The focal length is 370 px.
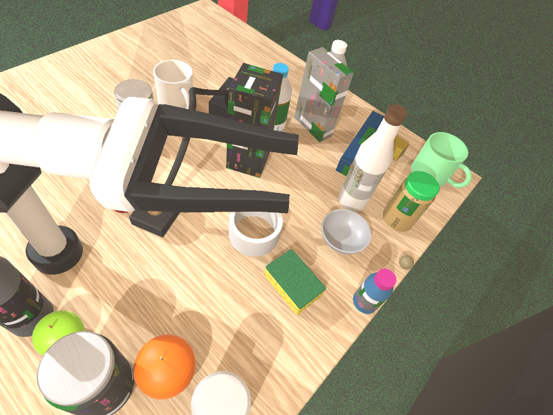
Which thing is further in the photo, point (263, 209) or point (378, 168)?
point (378, 168)

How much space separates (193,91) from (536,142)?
2.299 metres

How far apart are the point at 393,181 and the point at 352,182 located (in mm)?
160

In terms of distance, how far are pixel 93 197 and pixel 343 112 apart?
587mm

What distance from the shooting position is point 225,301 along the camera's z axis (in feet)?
1.971

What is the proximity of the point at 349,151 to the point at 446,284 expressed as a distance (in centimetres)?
106.3

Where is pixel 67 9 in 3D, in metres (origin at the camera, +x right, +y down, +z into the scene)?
(-1.303, -1.234, 2.318)

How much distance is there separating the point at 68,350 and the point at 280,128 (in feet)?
1.876

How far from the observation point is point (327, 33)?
2.555 metres

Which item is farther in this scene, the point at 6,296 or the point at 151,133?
the point at 6,296

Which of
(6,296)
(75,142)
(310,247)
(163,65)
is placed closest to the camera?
(75,142)

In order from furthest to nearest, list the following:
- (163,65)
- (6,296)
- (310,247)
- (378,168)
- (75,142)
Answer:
1. (163,65)
2. (310,247)
3. (378,168)
4. (6,296)
5. (75,142)

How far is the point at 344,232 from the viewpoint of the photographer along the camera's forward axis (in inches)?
27.61

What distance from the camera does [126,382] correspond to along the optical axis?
18.49 inches

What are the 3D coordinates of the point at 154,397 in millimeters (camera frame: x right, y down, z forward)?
(-155, 241, 473)

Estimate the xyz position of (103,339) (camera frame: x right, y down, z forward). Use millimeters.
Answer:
(-199, 152, 427)

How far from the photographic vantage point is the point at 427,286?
1546mm

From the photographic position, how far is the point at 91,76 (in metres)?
0.860

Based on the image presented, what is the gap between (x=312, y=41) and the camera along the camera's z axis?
97.55 inches

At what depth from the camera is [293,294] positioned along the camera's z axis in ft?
1.926

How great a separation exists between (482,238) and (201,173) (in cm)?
149.6

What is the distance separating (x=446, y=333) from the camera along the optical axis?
4.720ft
